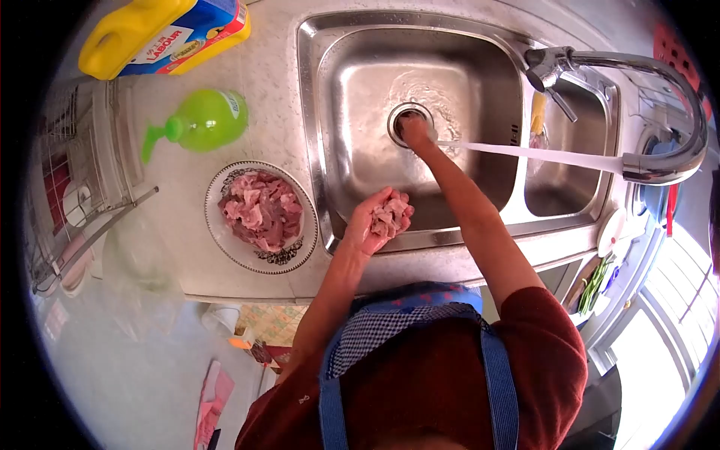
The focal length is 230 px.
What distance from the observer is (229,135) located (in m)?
0.247

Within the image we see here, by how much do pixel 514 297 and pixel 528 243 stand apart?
27.6cm

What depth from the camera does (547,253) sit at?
0.440 metres

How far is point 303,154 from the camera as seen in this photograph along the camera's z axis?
30.8 centimetres

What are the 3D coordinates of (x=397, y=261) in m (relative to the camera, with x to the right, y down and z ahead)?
(0.038, 0.069, 0.412)

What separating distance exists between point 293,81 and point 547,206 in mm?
799

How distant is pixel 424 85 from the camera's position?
45.2cm

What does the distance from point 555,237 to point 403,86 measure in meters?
0.501

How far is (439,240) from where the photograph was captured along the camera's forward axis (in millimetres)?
496

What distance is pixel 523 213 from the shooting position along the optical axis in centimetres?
42.8

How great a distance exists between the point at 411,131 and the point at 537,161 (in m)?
0.368

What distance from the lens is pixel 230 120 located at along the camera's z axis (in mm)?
226

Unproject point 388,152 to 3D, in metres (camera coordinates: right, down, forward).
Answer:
(0.028, -0.168, 0.535)

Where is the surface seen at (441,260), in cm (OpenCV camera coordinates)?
(12.1, 7.0, 41.9)

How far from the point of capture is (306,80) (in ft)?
0.915

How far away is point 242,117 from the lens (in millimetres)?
247

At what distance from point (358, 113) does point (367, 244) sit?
30.9cm

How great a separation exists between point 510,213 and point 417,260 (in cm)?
22.6
